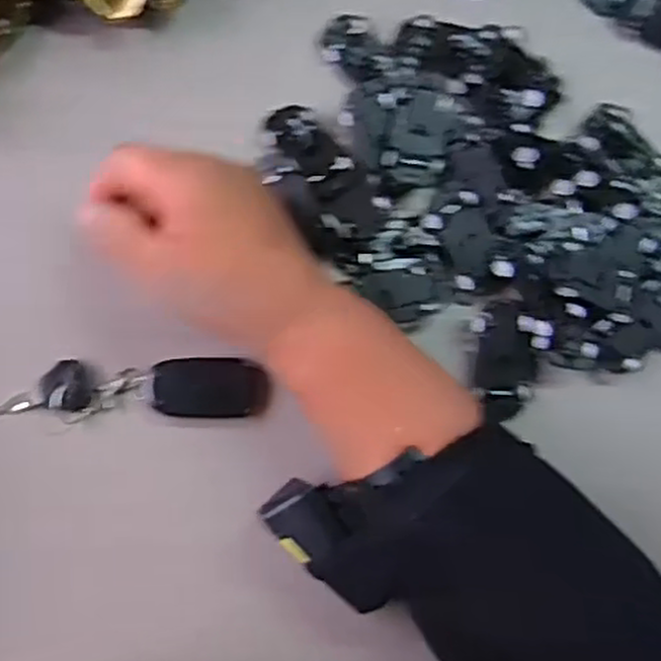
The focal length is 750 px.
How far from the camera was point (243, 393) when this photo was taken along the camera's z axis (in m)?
0.403

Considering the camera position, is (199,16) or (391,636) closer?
(391,636)

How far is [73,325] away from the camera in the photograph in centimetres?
37.8

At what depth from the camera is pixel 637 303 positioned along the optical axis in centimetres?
46.4

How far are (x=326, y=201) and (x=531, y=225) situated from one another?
0.396 ft

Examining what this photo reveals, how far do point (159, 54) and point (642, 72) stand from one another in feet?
0.999

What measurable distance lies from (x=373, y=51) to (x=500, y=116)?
0.084 m

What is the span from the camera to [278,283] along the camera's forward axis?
357 millimetres

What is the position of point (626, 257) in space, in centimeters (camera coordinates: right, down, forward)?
(16.4, -3.9, 46.9)

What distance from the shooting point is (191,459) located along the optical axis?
39.8 centimetres

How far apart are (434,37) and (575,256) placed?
15.5 cm

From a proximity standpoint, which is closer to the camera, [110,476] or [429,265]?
[110,476]

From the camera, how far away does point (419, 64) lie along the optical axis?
0.472 meters

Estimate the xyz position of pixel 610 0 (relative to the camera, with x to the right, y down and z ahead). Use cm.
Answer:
(16.6, -20.0, 51.5)

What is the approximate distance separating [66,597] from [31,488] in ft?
0.194

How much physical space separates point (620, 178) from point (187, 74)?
0.264 meters

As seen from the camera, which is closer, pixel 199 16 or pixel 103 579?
pixel 103 579

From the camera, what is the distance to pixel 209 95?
444mm

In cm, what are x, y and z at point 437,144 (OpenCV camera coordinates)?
(5.6, -10.2, 44.6)

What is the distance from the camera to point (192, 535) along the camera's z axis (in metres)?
0.389

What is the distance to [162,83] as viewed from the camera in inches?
17.22
